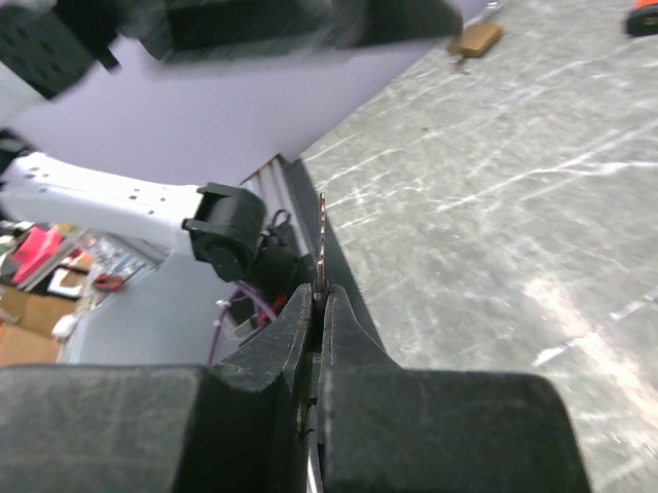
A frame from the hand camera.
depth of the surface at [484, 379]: 0.033 m.
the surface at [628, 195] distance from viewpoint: 0.334 m.
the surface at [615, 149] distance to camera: 0.365 m.
